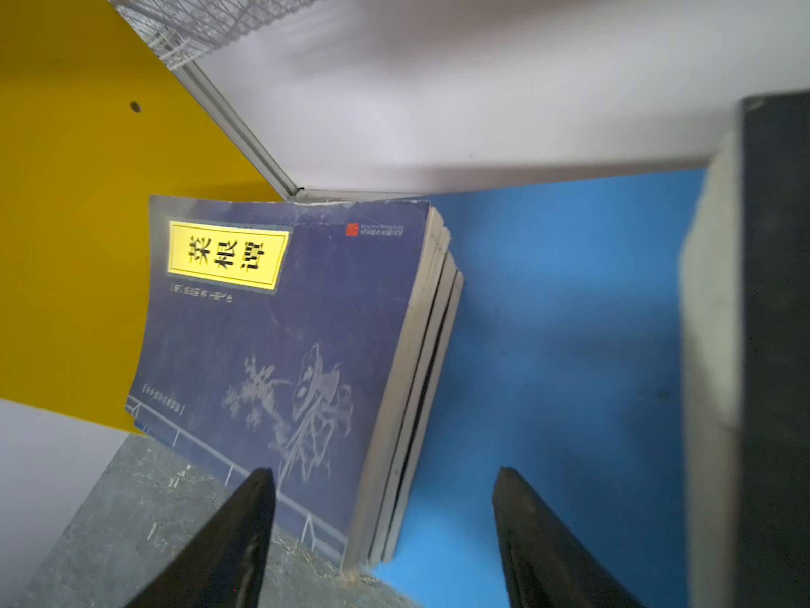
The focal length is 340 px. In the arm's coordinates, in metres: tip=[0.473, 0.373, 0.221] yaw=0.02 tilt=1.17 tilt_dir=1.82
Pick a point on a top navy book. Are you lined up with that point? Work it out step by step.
Top navy book: at (281, 283)
Spot straight below the gripper: (451, 513)
Error right in the image ≈ -0.057 m
Error up in the image ≈ 0.091 m
Image right, in the arm's axes = (cos(yaw), sin(yaw)) = (cos(0.02), sin(0.02)) = (1.000, 0.020)
Image up, in the arm's axes = (-sin(yaw), cos(yaw)) = (-0.020, 1.000)
Move = error right * image right + error up * image up = -0.057 * (1.000, 0.020) + 0.091 * (-0.020, 1.000) = (-0.059, 0.090) m
New position = tip + move = (0.473, 0.373) + (-0.059, 0.090) = (0.414, 0.463) m
Length of the move = sqrt((-0.059)^2 + 0.090^2) = 0.108 m
Lined up (within 0.02 m)? 0.108 >= 0.02, so no
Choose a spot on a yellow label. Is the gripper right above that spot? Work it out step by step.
Yellow label: at (227, 254)
Spot straight below the gripper: (451, 513)
Error right in the image ≈ -0.097 m
Error up in the image ≈ 0.120 m
Image right, in the arm's axes = (cos(yaw), sin(yaw)) = (cos(0.02), sin(0.02)) = (1.000, 0.020)
Image up, in the arm's axes = (-sin(yaw), cos(yaw)) = (-0.020, 1.000)
Move = error right * image right + error up * image up = -0.097 * (1.000, 0.020) + 0.120 * (-0.020, 1.000) = (-0.099, 0.118) m
New position = tip + move = (0.473, 0.373) + (-0.099, 0.118) = (0.374, 0.491) m
Length of the move = sqrt((-0.099)^2 + 0.118^2) = 0.154 m
Lined up (within 0.02 m)? 0.154 >= 0.02, so no
